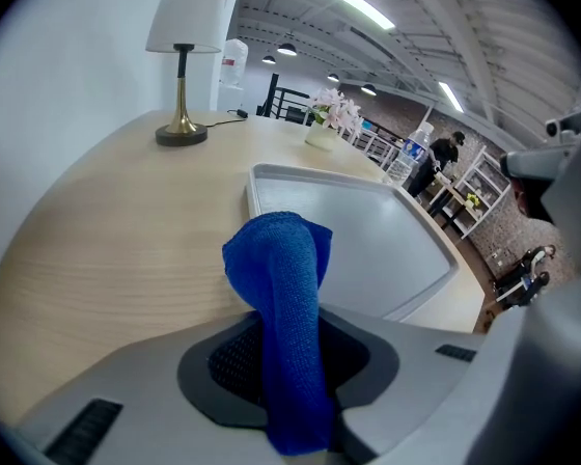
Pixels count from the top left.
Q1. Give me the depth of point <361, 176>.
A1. 44.0 centimeters

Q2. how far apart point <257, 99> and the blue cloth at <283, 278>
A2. 557.1 centimeters

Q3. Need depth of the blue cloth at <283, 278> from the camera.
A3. 8.8 centimeters

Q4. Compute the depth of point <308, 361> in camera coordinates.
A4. 6.9 centimeters

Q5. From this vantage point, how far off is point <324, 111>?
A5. 40.4 centimeters

